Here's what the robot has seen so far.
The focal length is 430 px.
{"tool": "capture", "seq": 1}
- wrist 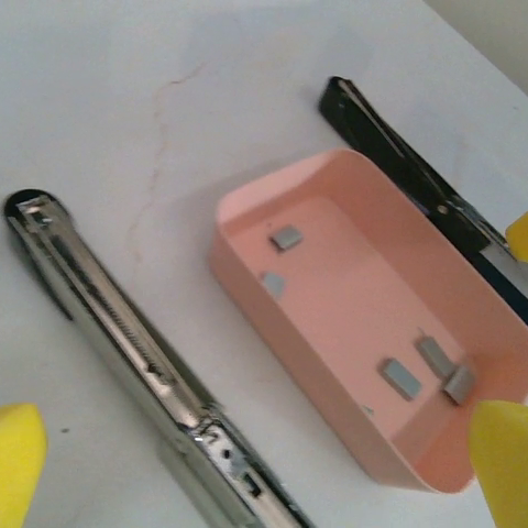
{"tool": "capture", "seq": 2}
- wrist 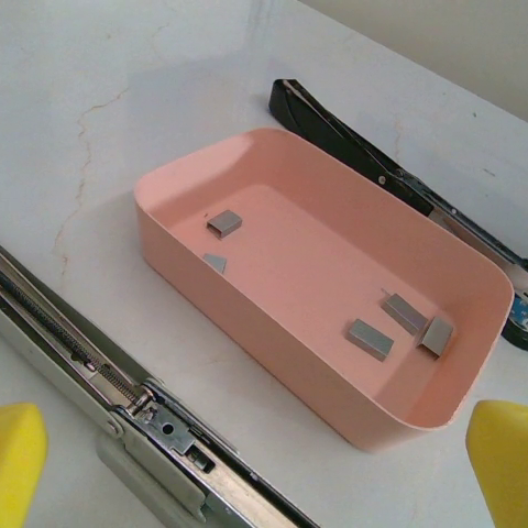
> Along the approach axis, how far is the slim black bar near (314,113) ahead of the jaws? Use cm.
30.2
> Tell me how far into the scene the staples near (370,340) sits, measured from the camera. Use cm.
23.0
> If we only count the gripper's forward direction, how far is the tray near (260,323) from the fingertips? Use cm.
8.8
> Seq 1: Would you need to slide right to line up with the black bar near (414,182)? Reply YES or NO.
YES.
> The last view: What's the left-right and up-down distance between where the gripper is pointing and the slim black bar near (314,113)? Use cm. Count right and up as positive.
(4.9, 2.9)
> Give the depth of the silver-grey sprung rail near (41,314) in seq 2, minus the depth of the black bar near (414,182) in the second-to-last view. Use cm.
-16.3
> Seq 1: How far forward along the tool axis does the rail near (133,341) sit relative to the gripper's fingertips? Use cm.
8.9
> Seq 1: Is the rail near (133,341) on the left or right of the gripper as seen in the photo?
left
